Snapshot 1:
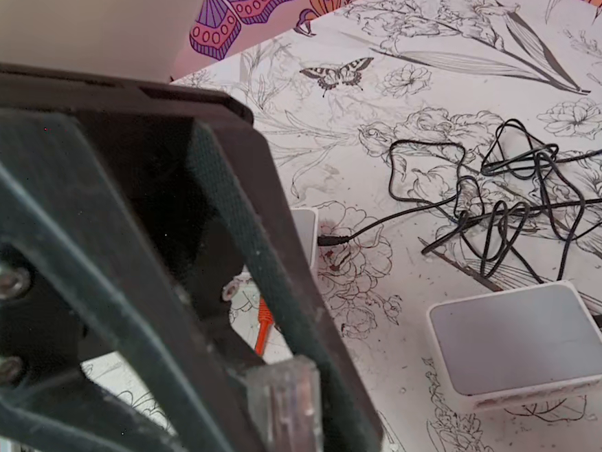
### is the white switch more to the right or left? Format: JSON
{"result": "right"}

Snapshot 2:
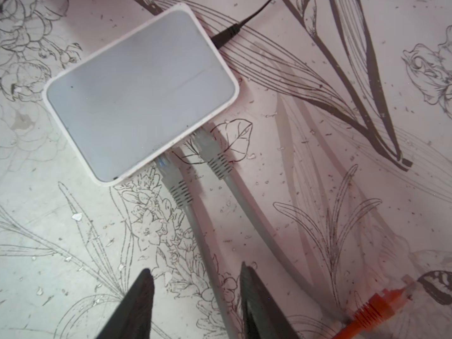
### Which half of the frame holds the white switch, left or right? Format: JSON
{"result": "left"}

